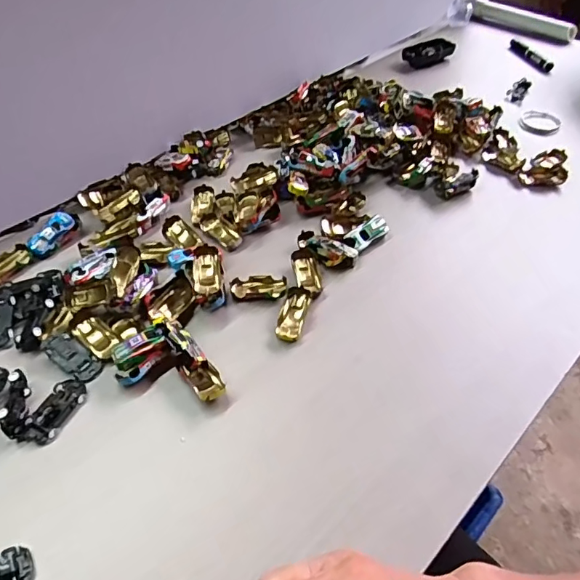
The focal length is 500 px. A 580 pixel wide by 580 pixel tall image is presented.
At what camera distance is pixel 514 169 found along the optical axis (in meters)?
0.715

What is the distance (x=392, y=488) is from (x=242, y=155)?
0.526 meters

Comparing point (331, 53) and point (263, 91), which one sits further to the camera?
point (331, 53)

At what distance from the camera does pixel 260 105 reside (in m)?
0.820

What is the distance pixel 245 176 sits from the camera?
2.187 feet

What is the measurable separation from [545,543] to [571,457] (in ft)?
0.731

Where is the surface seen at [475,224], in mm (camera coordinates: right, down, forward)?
(253, -89, 678)

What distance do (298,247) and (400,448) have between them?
0.263m

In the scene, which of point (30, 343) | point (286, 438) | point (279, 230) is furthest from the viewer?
point (279, 230)

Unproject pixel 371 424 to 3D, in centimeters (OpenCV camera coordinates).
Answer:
(7.7, 12.7, 47.0)

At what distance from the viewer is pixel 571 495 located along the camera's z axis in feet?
3.635

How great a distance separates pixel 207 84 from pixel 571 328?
672 millimetres

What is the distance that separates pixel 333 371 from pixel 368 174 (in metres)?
0.329

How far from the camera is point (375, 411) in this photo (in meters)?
0.478

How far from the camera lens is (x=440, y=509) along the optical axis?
411mm

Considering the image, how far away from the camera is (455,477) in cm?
43.3

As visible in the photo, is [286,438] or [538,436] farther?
[538,436]

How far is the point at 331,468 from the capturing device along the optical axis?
0.442 m

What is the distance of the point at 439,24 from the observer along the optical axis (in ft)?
3.544

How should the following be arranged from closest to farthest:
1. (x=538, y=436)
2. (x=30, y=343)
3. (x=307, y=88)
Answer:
(x=30, y=343), (x=307, y=88), (x=538, y=436)

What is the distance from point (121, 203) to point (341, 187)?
292 millimetres

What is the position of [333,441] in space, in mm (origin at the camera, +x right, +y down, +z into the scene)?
(40, 140, 458)

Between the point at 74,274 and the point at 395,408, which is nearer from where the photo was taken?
the point at 395,408
